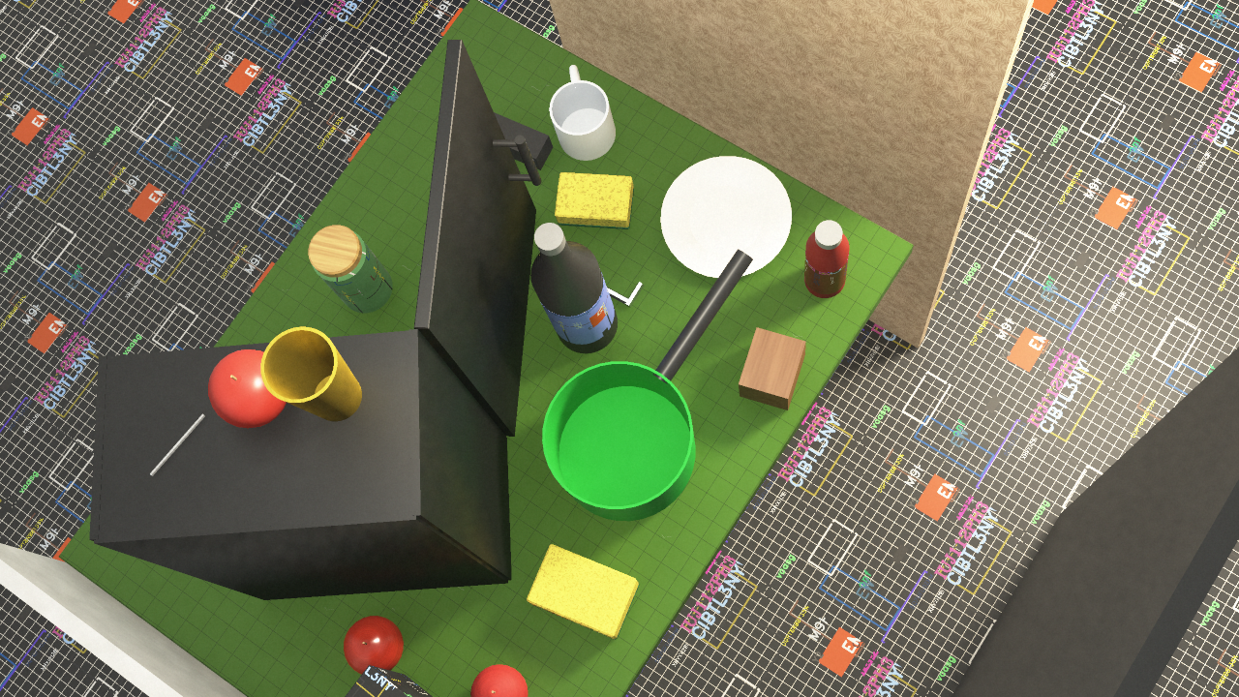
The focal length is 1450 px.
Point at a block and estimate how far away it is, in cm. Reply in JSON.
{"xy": [771, 369], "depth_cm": 166.9}
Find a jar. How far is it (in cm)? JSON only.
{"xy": [349, 268], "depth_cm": 166.7}
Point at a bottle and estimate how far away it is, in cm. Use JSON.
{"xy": [572, 291], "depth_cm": 156.3}
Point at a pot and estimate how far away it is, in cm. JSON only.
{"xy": [630, 424], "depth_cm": 172.2}
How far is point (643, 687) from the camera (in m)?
2.44
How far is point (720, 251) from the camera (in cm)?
177.1
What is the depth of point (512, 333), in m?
1.70
